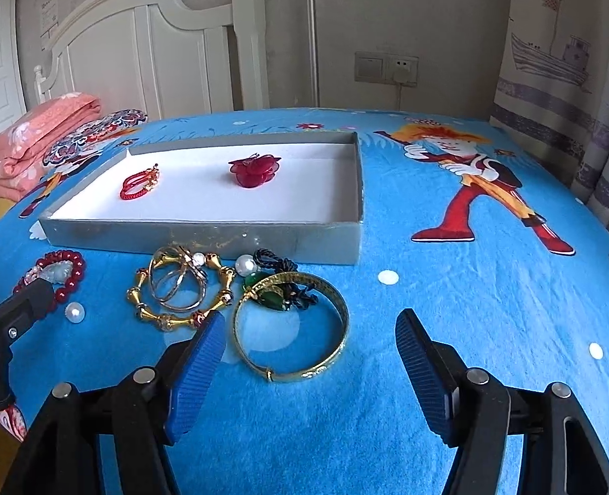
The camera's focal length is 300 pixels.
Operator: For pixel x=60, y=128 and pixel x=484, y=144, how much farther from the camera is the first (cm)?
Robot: 47.4
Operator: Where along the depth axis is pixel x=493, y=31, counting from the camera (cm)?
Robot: 52.9
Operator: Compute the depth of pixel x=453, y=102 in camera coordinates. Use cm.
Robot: 69.4
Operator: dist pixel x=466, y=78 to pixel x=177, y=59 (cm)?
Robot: 89.7
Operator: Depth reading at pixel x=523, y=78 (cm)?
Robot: 38.7
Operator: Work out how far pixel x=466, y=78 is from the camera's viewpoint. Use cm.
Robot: 64.1
